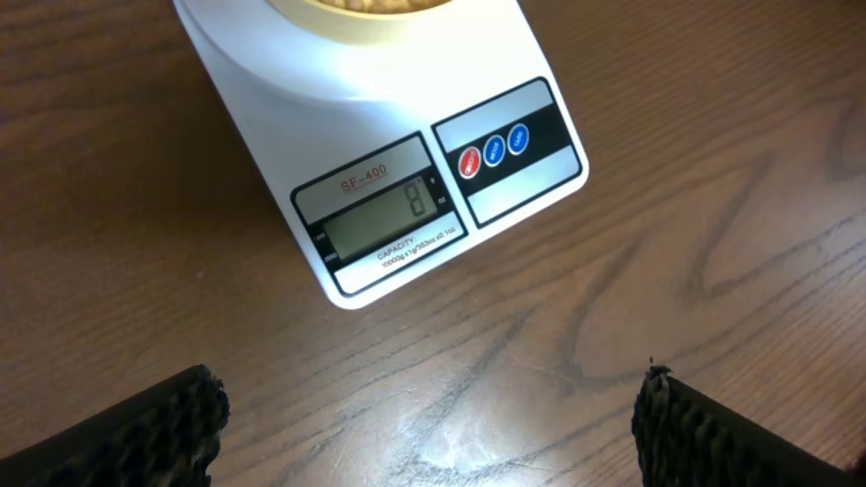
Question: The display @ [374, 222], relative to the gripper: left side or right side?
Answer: left

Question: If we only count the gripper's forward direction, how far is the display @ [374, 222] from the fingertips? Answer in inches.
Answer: 4.6

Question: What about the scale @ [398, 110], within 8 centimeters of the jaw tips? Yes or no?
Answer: No.

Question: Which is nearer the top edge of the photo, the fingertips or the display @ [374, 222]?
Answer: The display @ [374, 222].

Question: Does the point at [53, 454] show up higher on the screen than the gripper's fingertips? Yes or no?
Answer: No.

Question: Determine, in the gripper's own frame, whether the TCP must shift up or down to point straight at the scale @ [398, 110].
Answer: up

